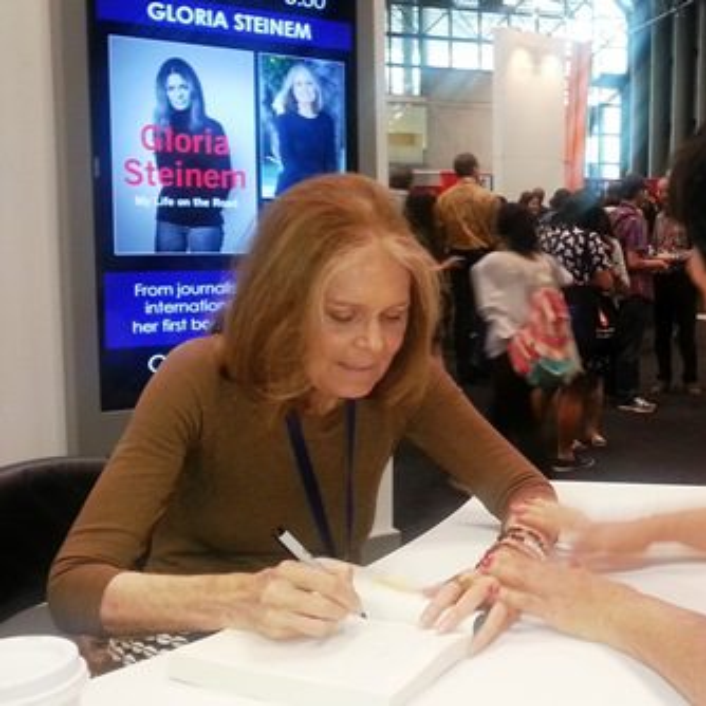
> From the black pen at [303, 554], how far is the woman signing a book at [286, 447]?
Roughly 0.17 m
> 3 m — is the woman signing a book at [286, 447] closer than that to the camera?
Yes
> How much further from the camera does pixel [51, 13] appear to be than the black pen at [303, 554]?
Roughly 0.70 m
> camera to pixel [178, 34] distance pls
Roughly 2.76 m
